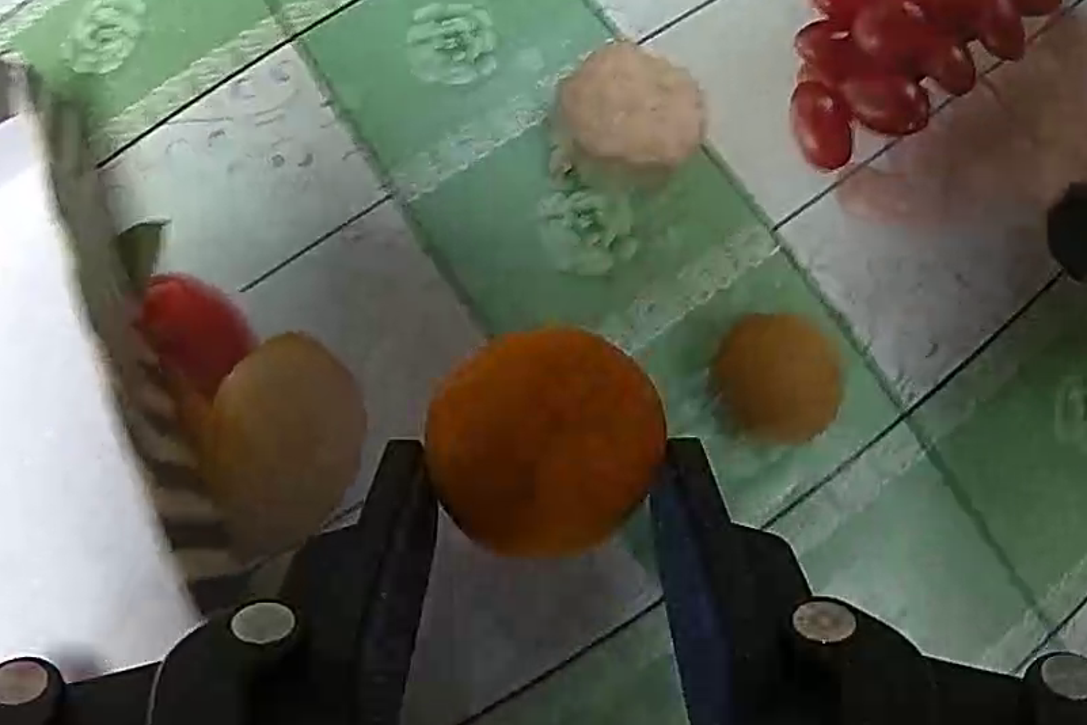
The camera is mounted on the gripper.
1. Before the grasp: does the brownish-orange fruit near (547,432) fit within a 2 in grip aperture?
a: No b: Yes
b
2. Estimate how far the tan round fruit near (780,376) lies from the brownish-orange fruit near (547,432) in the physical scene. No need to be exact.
2 in.
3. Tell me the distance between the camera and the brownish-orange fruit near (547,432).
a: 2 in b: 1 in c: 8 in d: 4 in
d
